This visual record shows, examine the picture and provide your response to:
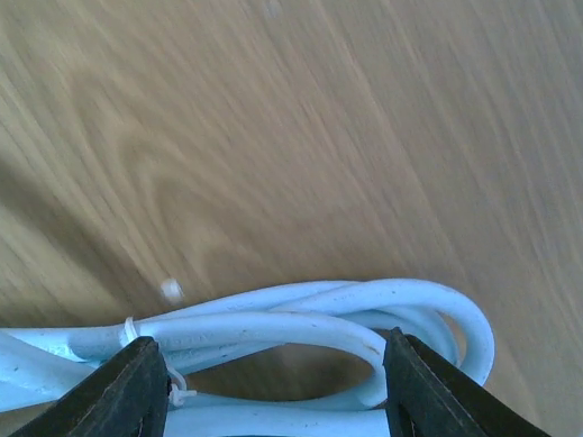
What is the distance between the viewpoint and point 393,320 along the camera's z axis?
12.6 cm

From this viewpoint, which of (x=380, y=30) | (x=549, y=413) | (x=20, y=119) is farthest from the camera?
(x=549, y=413)

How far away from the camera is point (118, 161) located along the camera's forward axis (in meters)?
0.100

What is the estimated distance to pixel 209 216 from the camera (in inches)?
4.35

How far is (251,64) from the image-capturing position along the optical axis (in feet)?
0.347

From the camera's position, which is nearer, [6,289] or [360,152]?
[6,289]

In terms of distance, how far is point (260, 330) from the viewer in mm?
103

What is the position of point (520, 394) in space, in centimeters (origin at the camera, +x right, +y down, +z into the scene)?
(8.5, 6.6, 16.7)

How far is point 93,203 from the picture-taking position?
10.0 centimetres

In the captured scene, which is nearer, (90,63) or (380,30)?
(90,63)

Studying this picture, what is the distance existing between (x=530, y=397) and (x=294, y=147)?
135mm

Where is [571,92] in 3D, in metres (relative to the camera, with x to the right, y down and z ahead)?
(0.090, -0.041, 0.143)

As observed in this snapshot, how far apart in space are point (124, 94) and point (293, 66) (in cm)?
4.2

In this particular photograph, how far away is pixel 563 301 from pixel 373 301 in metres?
0.091

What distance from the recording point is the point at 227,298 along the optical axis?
0.112 m

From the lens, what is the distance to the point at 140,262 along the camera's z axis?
0.107m

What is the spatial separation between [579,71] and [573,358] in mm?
107

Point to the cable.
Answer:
[252, 330]
